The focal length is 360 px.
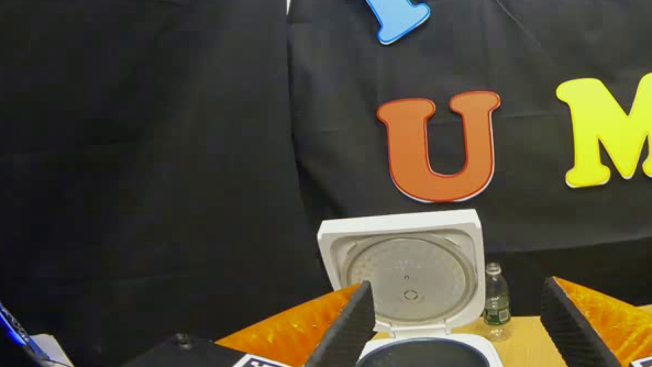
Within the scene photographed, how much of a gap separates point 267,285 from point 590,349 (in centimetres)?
88.9

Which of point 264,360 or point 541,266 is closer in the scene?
point 264,360

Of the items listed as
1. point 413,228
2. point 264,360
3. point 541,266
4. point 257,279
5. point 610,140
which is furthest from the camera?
point 257,279

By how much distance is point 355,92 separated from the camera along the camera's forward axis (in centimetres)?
91.9

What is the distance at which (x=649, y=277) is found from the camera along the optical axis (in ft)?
1.795

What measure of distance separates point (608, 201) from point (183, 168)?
0.970 meters

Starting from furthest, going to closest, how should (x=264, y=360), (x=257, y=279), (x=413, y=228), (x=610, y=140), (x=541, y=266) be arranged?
1. (x=257, y=279)
2. (x=541, y=266)
3. (x=610, y=140)
4. (x=413, y=228)
5. (x=264, y=360)

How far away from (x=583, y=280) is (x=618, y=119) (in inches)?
17.74

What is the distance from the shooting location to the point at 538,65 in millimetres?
654

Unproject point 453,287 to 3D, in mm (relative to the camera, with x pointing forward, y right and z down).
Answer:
(487, 177, 184)

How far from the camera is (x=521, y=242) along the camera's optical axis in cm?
70.8

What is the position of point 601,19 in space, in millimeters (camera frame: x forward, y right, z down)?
(537, 613, -435)

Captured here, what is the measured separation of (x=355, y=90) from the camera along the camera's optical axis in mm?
919

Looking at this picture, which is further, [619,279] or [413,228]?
[619,279]

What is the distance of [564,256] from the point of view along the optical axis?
0.655 meters

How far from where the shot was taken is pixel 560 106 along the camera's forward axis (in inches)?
24.98

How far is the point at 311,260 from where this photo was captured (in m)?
1.001

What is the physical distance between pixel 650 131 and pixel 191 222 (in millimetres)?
1075

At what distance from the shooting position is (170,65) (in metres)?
0.734

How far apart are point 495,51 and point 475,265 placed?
0.597 metres

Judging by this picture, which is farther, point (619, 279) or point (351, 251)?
point (619, 279)

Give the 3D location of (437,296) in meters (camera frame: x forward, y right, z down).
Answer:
(0.502, 0.155, 0.202)

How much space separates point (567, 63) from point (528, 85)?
117mm
